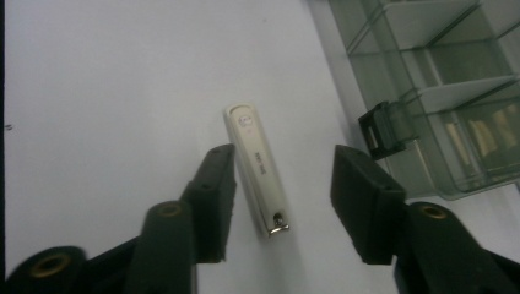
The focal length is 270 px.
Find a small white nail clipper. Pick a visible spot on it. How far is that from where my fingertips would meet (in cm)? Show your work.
Where the fingertips would meet: at (280, 162), depth ≈ 11.2 cm
Small white nail clipper: at (258, 165), depth ≈ 13.6 cm
Forward = object depth - fingertip depth = 13.6 - 11.2 = 2.4 cm
Right of the fingertips ≈ -1.0 cm
Down from the fingertips ≈ 0.3 cm
Distance = √(forward² + right² + down²) = √(2.4² + (-1.0)² + 0.3²) = 2.6 cm
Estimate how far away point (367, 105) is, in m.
0.163
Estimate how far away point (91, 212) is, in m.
0.123
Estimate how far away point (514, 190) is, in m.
0.170
